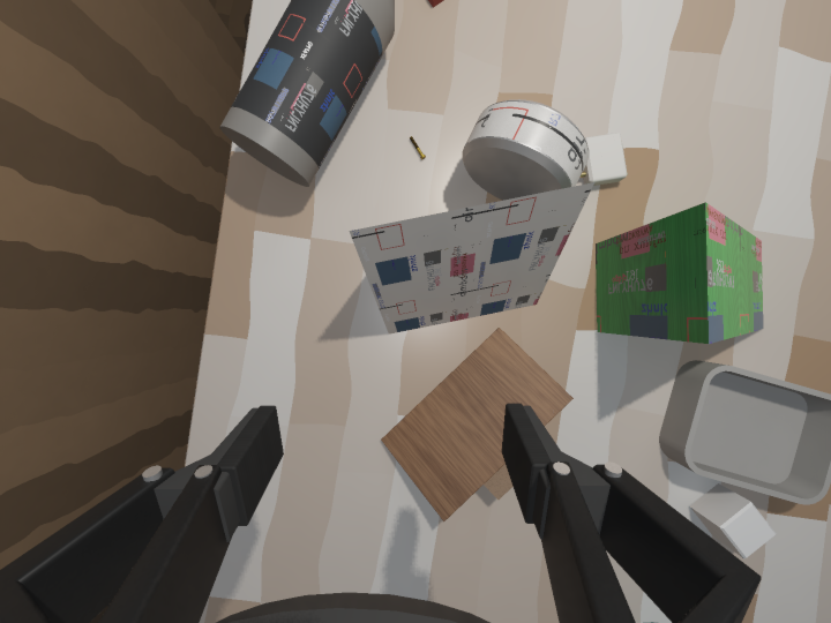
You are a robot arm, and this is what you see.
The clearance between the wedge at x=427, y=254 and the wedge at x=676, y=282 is 5.2 cm.
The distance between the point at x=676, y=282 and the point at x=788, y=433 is 22.0 cm.
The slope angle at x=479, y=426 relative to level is 19°.
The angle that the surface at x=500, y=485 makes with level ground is 0°.
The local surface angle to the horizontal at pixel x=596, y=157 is 1°.
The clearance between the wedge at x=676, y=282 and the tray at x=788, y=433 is 2.6 cm.
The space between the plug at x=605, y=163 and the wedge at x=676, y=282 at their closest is 4.9 cm.
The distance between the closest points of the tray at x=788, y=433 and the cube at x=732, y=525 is 0.8 cm.
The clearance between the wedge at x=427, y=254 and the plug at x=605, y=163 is 5.6 cm.
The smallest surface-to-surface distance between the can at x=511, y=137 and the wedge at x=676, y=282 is 5.0 cm.
